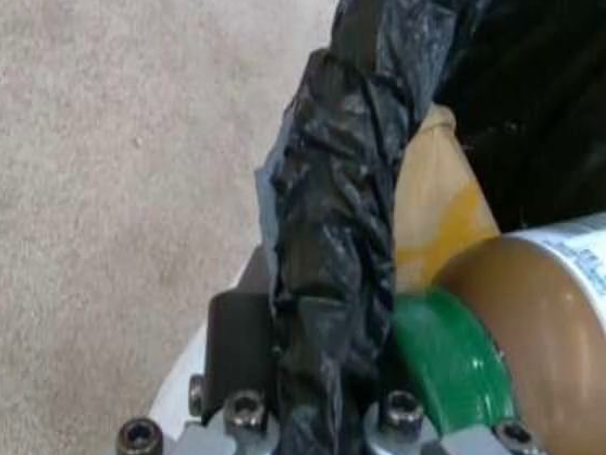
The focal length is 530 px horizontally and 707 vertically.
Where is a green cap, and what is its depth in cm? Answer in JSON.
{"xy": [453, 358], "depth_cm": 10.8}
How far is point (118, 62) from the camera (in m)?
0.557
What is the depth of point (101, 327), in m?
0.459
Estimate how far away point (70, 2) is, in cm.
54.4
